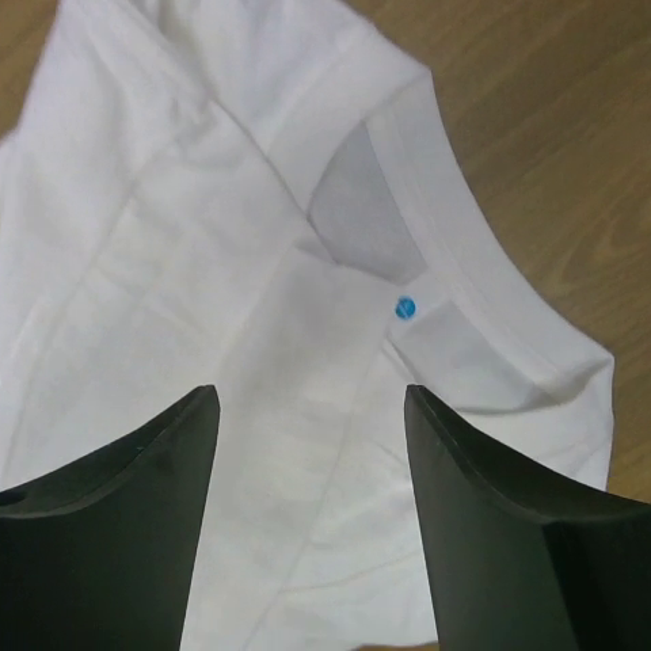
Question: Say the white t-shirt at (223, 200) is blown leftward. Does it drift toward the edge or the middle of the image?
Answer: the edge

Question: Does the white t-shirt at (223, 200) come after or before the image centre in a right-to-left scan?
Answer: after

